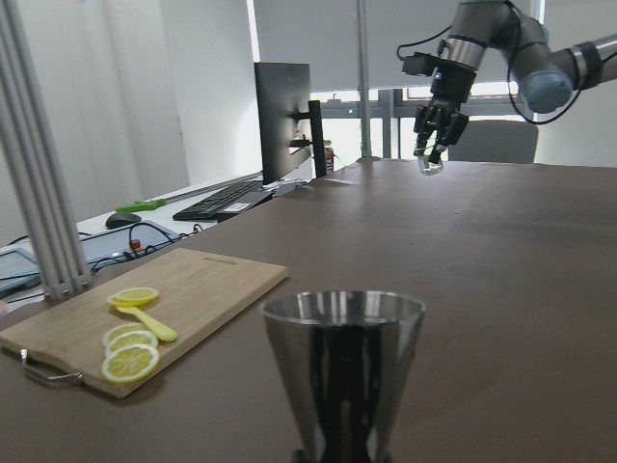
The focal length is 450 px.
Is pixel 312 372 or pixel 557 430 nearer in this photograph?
pixel 312 372

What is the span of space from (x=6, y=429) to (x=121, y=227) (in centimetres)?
93.7

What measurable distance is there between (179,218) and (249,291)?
33.01 inches

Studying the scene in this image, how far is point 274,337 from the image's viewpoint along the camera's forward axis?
0.405 feet

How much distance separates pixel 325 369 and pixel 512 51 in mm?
855

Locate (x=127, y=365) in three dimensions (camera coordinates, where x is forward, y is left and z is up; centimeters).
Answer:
(47.8, 19.3, -14.0)

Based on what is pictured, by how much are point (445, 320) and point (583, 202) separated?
646mm

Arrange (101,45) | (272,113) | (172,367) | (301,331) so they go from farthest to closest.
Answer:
(101,45) → (272,113) → (172,367) → (301,331)

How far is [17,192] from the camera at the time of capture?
2.056 ft

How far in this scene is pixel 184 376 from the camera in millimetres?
493

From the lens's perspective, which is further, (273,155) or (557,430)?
(273,155)

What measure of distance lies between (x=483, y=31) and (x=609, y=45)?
8.18 inches

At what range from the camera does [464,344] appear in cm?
51.6

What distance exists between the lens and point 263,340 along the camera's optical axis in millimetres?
552

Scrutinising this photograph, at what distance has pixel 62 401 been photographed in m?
0.463

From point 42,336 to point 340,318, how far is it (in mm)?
537

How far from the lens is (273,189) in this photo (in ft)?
5.278

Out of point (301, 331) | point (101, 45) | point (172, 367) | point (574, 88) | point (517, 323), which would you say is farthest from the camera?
point (101, 45)

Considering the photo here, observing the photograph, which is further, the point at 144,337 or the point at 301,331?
the point at 144,337

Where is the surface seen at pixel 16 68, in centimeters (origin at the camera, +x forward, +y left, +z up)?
(59.1, 38.7, 21.9)

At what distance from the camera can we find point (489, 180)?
4.062ft

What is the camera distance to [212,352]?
0.532 meters

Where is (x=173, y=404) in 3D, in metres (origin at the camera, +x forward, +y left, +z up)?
(0.450, 0.136, -0.171)
